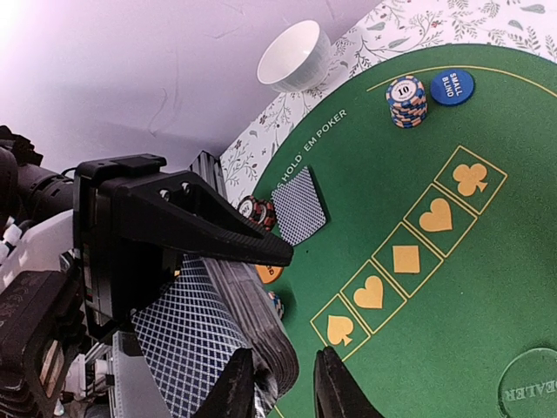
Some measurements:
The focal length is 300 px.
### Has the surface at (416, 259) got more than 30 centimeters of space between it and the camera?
No.

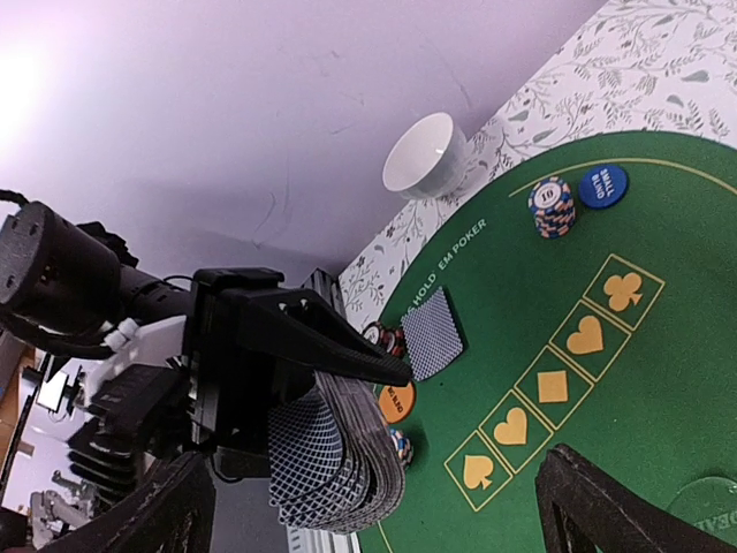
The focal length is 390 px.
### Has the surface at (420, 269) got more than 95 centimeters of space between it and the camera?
No.

